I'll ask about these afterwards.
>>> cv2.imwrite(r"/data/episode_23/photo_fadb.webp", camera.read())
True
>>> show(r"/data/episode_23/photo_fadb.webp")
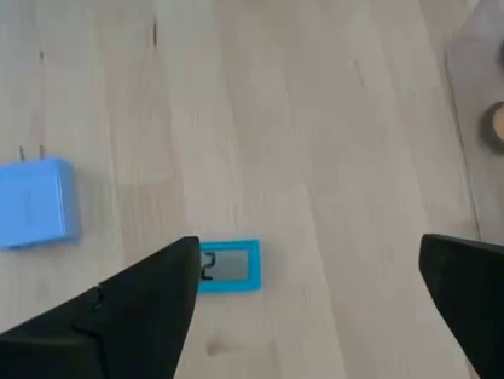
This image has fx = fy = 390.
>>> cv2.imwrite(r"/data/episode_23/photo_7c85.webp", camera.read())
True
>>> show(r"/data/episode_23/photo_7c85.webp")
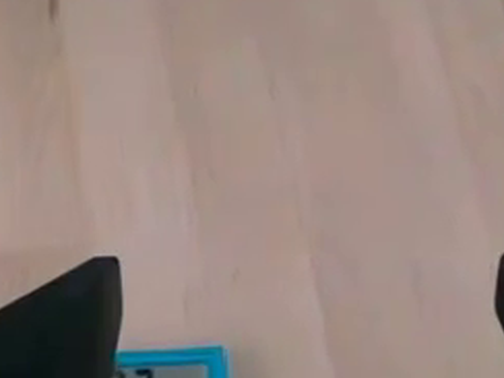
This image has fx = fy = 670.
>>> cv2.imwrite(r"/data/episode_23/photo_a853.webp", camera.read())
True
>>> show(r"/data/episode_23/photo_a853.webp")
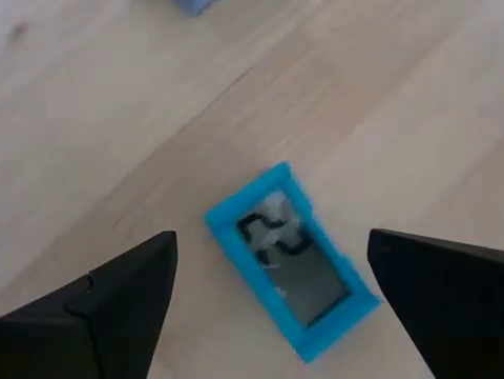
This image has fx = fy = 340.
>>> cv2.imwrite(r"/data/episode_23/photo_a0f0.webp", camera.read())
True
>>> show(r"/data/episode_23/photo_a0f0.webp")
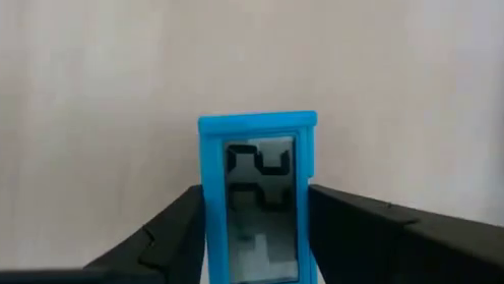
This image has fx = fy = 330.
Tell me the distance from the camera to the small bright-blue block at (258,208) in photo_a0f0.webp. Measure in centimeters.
Estimated at 10.1 centimetres.
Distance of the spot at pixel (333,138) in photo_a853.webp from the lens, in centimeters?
I'd estimate 13.9 centimetres.
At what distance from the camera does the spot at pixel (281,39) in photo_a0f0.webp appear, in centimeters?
14.5 centimetres or so.
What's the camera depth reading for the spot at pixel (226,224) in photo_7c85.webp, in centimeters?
Its depth is about 31.3 centimetres.
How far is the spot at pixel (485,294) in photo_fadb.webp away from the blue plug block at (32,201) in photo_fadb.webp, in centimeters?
About 26.7 centimetres.
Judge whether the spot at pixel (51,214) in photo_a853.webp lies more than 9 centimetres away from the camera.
Yes
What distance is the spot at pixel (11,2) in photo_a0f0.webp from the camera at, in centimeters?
That's 11.1 centimetres.
